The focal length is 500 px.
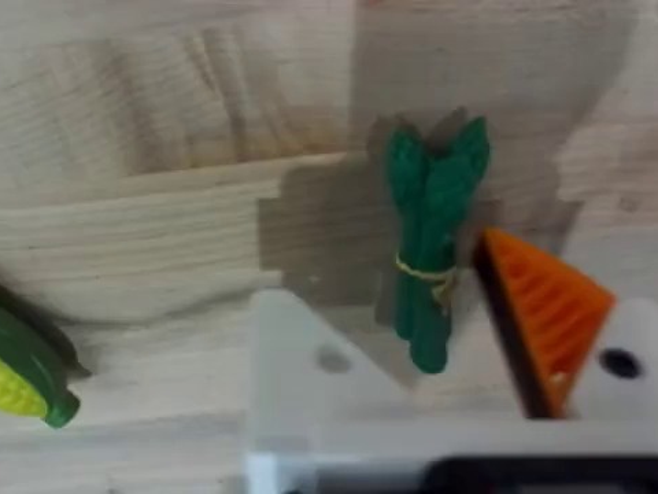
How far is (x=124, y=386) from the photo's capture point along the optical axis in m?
0.229

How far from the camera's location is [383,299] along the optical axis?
221mm

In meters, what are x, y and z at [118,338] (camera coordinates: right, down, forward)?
(-0.094, 0.041, 0.217)

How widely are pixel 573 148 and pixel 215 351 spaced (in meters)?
0.171

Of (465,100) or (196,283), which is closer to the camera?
(465,100)

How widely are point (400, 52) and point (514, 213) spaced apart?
81mm

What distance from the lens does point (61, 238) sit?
7.59 inches

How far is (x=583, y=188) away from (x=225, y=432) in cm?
19.8

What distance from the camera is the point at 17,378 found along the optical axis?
7.25 inches

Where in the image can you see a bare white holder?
(310, 371)

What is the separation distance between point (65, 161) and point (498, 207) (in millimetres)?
168

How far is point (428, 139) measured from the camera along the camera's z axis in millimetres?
190

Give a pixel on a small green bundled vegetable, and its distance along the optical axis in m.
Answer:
[429, 240], 0.196 m

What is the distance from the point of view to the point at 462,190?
0.181 metres

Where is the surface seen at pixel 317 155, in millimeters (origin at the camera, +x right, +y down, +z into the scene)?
(-4, -34, 188)

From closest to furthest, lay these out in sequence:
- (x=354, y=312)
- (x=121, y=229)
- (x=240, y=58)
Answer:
(x=240, y=58) < (x=121, y=229) < (x=354, y=312)

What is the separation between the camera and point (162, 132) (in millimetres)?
178

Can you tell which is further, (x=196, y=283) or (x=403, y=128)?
(x=196, y=283)

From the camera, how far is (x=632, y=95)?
0.190m
